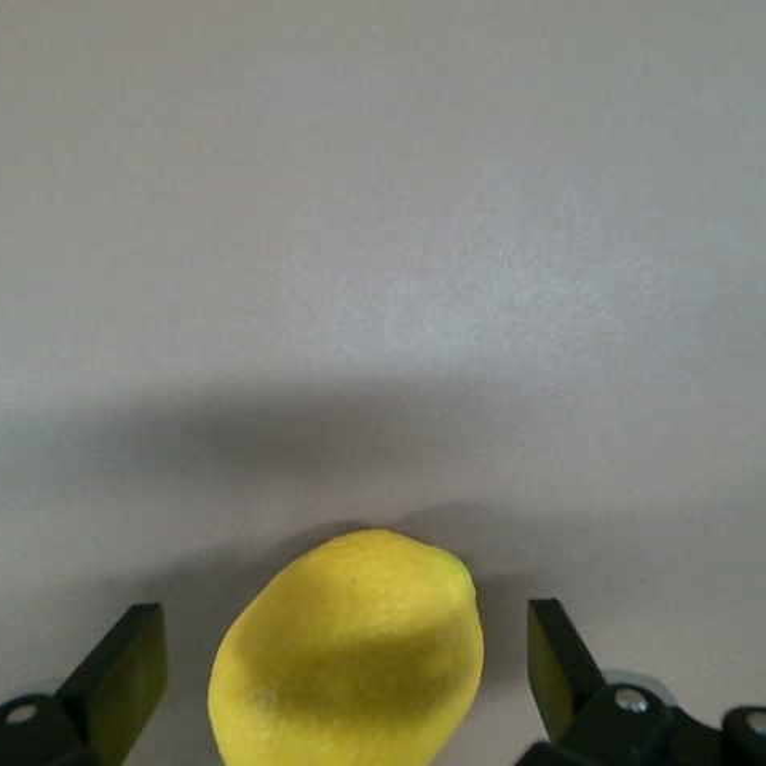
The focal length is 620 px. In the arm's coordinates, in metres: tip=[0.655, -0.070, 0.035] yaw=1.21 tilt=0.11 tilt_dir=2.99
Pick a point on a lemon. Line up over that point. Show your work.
Lemon: at (347, 655)
Spot straight below the gripper: (347, 610)
Gap right in the image ≈ 0.001 m
Gap up in the image ≈ -0.008 m
Image right, in the arm's axes = (cos(yaw), sin(yaw)) = (cos(1.21), sin(1.21)) = (0.353, 0.936)
Image up, in the arm's axes = (-sin(yaw), cos(yaw)) = (-0.936, 0.353)
Move = gap right × image right + gap up × image up = 0.001 × (0.353, 0.936) + (-0.008) × (-0.936, 0.353) = (0.008, -0.002) m
Target = tip + move = (0.655, -0.070) + (0.008, -0.002) = (0.663, -0.072) m
Length of the move = √(0.008² + (-0.002)²) = 0.008 m
Already lined up (within 0.02 m)? 0.008 < 0.02, so yes
